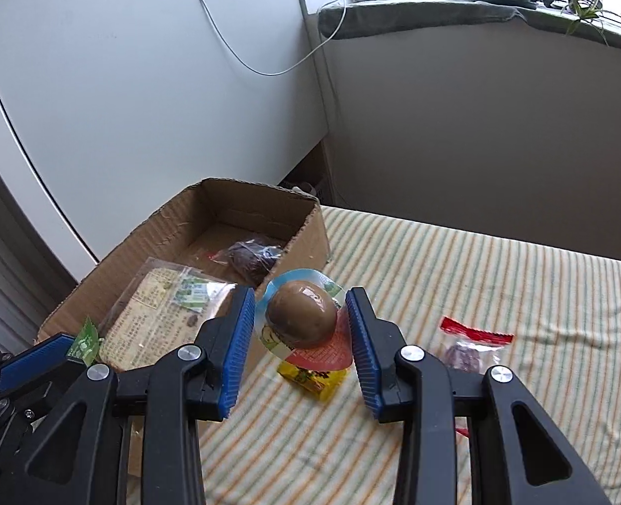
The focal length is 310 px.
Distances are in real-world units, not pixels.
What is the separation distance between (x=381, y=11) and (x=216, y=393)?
674 mm

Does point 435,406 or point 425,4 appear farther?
point 425,4

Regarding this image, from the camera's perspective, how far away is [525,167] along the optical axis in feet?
1.76

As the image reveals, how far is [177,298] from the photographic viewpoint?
221 mm

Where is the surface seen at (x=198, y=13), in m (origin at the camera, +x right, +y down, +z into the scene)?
(-0.171, -0.362, 0.342)

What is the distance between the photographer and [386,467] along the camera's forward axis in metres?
0.16

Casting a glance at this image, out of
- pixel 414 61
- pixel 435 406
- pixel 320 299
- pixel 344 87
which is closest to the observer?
pixel 435 406

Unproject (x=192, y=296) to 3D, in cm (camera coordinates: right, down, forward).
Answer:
(-9.0, 3.6, 22.5)

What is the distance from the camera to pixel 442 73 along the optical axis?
50.4 cm

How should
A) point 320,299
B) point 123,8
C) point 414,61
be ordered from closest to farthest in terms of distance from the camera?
point 320,299 → point 123,8 → point 414,61

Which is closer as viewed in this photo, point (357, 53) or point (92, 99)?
point (92, 99)

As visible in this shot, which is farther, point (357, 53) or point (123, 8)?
point (357, 53)

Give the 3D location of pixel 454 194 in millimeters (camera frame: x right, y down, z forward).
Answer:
(357, -134, 690)

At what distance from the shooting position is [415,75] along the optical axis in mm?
538

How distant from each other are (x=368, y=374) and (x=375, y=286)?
0.579ft

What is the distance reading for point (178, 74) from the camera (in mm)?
362

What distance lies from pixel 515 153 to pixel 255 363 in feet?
2.11

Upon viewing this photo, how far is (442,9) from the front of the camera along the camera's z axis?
15.99 inches

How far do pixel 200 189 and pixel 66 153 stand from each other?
17.8 centimetres

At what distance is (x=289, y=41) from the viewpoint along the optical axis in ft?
1.76

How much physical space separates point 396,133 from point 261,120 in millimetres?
323

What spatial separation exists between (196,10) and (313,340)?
489 mm

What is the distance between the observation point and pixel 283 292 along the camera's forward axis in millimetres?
116
